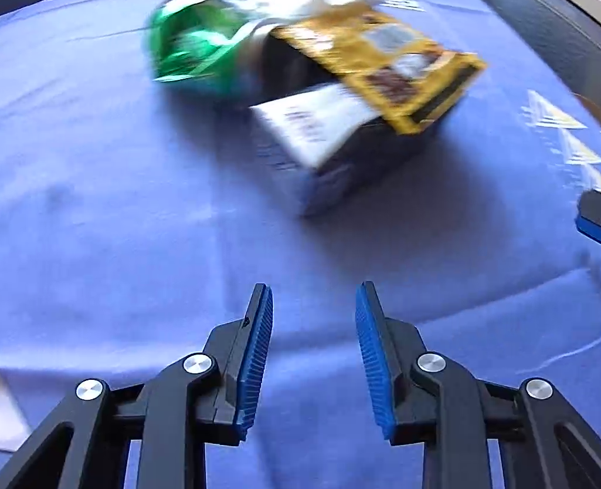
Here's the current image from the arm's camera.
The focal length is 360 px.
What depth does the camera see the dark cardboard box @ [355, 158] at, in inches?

About 6.2 in from the camera.

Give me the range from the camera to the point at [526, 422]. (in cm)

Its depth is about 5.8 cm.

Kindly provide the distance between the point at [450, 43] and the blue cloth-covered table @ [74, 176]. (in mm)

approx 357 mm

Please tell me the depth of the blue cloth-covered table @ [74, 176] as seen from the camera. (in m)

I'd say 0.172 m.

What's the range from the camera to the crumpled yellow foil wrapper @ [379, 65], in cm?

It's about 16.8 cm away.

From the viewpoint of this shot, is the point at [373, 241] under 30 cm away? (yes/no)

yes

